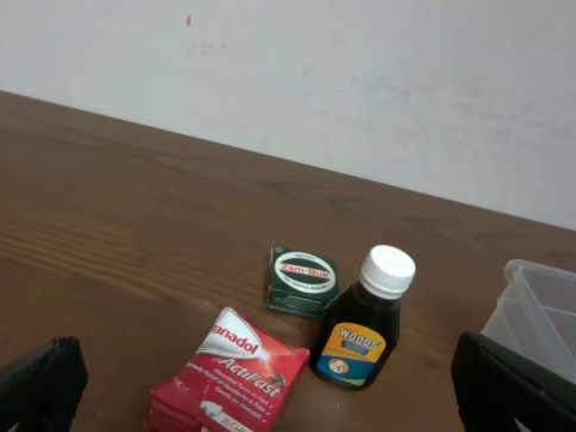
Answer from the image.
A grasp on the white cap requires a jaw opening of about 29 mm.
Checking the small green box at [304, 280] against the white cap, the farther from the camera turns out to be the small green box.
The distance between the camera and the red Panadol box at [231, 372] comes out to 235 mm.
